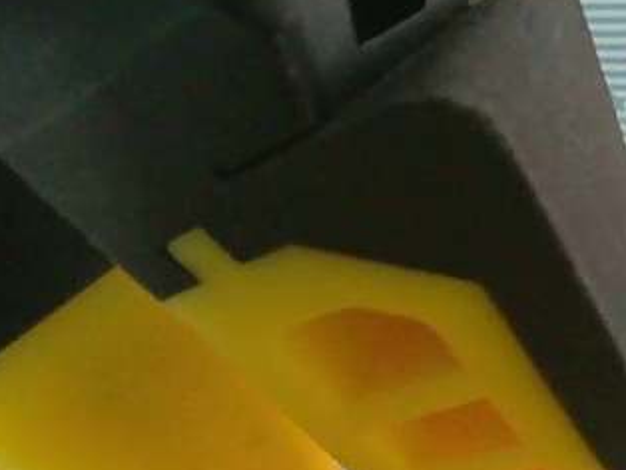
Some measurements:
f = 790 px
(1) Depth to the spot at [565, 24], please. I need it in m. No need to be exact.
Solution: 0.08 m
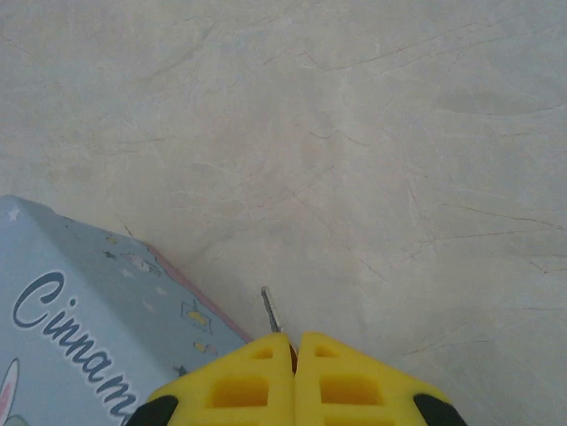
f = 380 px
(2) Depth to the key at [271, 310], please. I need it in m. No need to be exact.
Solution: 0.17 m
